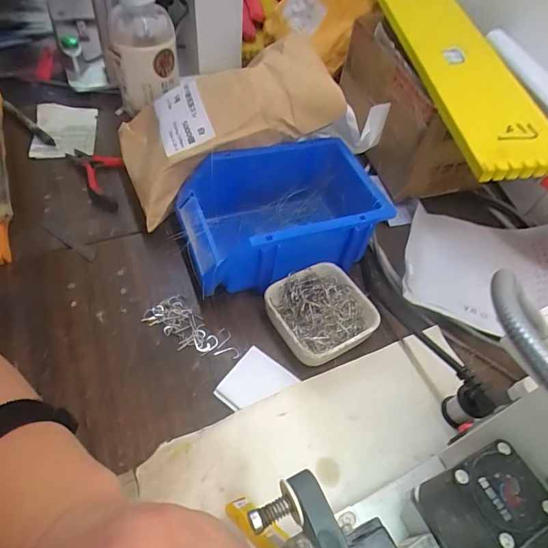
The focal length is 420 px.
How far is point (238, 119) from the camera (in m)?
0.39
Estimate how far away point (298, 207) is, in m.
0.38
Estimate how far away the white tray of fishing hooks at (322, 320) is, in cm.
37.5
